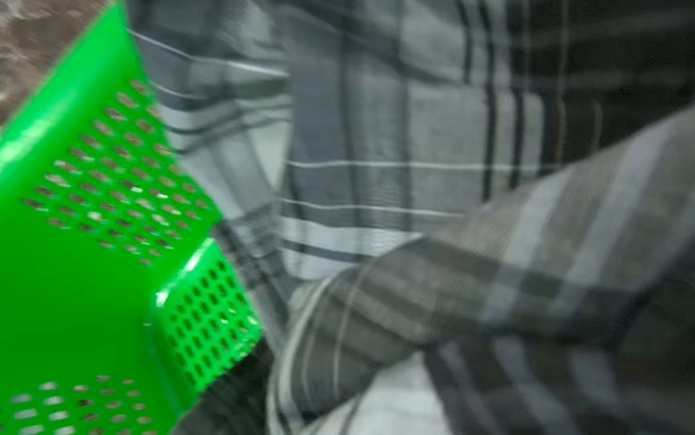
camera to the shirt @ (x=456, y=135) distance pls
0.097 m.

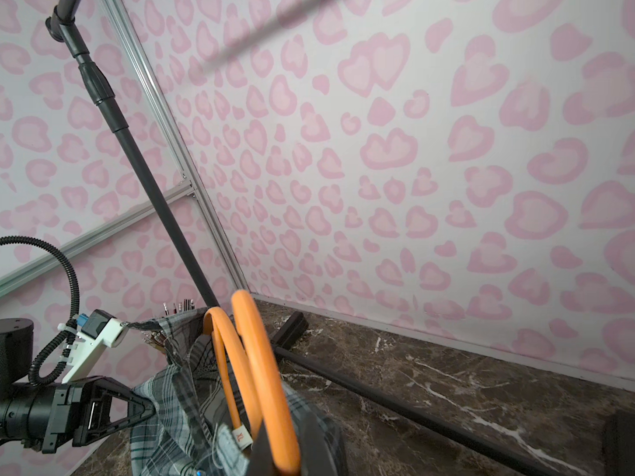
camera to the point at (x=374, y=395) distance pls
0.526 m.

